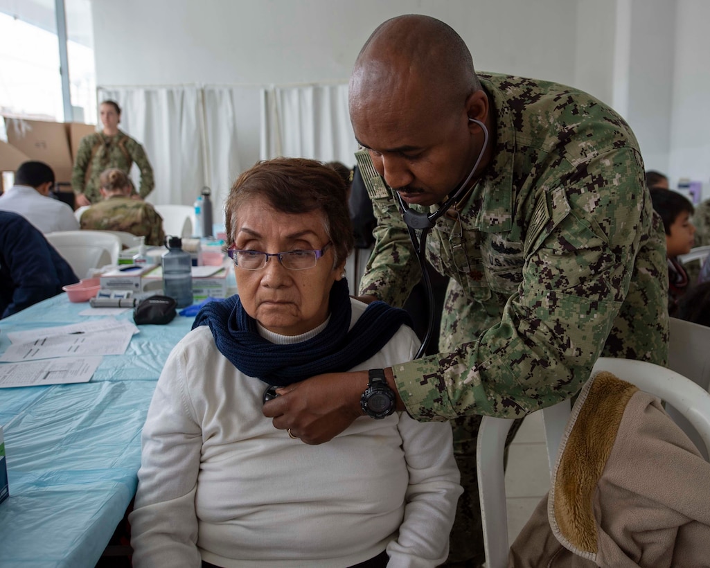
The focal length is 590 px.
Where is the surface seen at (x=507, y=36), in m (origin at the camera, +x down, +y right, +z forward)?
(-2.82, 1.74, 6.67)

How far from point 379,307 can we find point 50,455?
73 centimetres

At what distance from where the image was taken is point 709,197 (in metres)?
4.42

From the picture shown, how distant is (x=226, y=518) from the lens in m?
1.13

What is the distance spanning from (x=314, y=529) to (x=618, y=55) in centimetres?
565

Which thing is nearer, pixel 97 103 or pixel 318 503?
pixel 318 503

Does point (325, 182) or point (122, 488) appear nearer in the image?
point (122, 488)

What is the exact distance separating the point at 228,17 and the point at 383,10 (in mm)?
1784

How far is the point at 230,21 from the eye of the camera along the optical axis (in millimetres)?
6742

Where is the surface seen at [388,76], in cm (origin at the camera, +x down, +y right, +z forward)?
(-36, 6, 103)

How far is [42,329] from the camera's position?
1.99m

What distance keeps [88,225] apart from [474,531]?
3364 mm

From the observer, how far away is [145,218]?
13.1 ft

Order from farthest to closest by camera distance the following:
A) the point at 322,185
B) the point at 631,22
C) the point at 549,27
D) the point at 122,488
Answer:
1. the point at 549,27
2. the point at 631,22
3. the point at 322,185
4. the point at 122,488

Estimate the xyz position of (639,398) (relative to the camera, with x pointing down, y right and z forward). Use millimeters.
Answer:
(214, 531, 1091)

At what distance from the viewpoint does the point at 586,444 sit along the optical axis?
111 cm

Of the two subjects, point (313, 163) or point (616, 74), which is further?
point (616, 74)

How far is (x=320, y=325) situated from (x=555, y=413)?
569 millimetres

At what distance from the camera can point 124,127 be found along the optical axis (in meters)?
6.74

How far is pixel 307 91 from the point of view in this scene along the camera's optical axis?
654cm

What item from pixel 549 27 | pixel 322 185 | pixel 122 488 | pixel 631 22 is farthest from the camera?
pixel 549 27

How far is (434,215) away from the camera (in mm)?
1234

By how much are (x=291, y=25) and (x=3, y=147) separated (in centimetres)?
333
